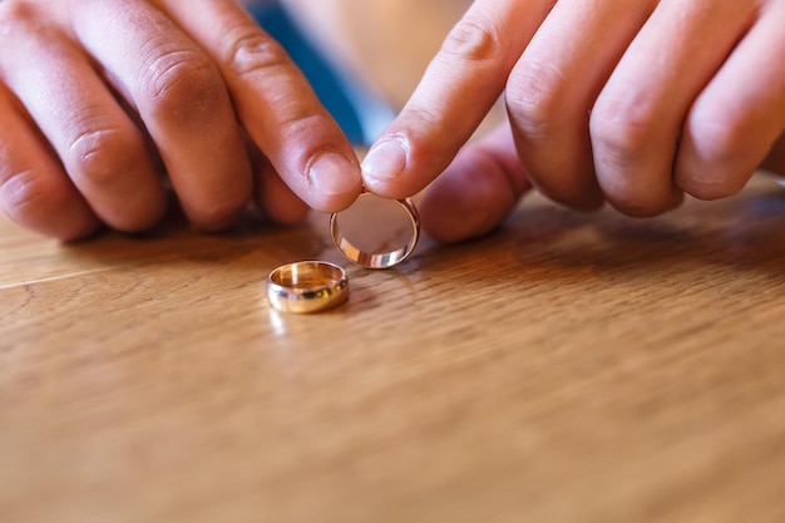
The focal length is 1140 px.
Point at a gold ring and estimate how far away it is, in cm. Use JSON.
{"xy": [378, 256], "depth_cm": 29.9}
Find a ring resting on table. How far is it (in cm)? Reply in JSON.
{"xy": [307, 286], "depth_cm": 28.4}
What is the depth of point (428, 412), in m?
0.22
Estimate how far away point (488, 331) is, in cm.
24.9
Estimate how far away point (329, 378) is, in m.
0.23
